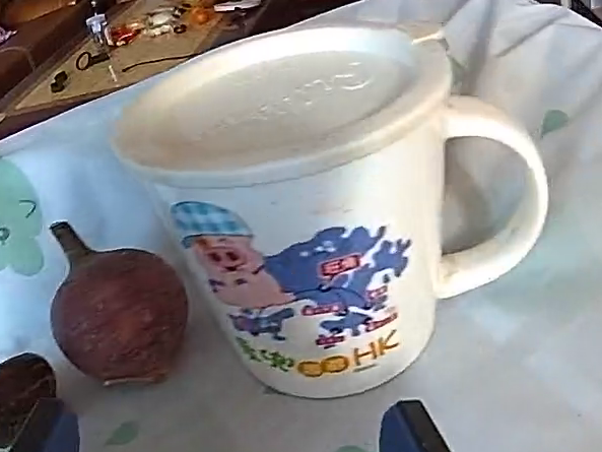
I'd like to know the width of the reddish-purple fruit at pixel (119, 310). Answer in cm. I'd put it at 4.8 centimeters.
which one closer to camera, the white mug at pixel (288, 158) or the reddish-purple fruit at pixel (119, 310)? Closer: the white mug
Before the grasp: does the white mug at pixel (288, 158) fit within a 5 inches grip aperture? yep
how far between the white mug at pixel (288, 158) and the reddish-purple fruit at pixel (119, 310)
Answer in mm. The distance is about 94 millimeters.
